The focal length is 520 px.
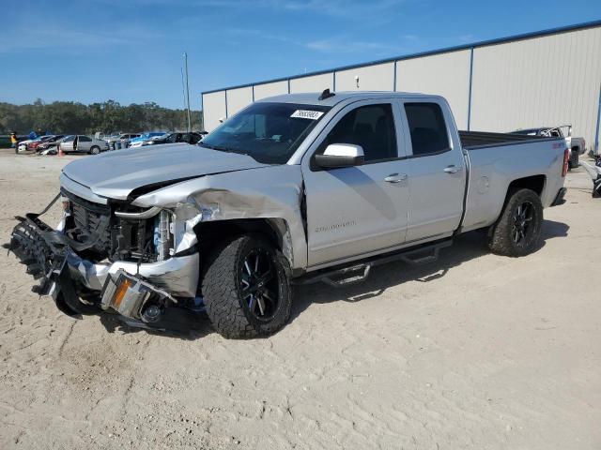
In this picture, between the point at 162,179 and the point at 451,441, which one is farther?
the point at 162,179

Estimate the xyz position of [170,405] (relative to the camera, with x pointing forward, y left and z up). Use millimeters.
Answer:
(3293, 825, -1147)

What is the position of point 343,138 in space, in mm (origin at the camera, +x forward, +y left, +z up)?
(4641, -382, 777)

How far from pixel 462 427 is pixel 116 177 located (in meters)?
2.87

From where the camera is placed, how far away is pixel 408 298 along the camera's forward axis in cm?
513

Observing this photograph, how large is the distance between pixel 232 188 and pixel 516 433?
7.97 ft

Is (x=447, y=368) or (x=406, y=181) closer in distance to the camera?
(x=447, y=368)

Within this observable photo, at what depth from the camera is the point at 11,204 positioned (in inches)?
408

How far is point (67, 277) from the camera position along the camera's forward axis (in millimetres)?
3721

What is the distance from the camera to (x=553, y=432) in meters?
3.00

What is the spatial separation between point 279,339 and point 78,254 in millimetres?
1706

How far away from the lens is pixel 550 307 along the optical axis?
16.2ft

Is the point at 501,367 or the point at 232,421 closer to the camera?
the point at 232,421

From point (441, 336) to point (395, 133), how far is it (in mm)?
1967

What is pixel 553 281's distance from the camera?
567cm

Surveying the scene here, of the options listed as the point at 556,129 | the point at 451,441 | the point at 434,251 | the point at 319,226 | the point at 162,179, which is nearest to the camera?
the point at 451,441

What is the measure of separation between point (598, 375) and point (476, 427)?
1238mm

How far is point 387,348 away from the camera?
160 inches

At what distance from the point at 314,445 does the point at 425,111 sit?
3.73 metres

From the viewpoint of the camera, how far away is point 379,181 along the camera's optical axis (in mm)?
4738

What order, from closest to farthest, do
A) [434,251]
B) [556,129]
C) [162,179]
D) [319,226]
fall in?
[162,179] → [319,226] → [434,251] → [556,129]

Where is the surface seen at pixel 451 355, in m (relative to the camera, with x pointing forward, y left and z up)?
(3.94, -1.14, -1.00)

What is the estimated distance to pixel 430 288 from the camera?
17.9ft
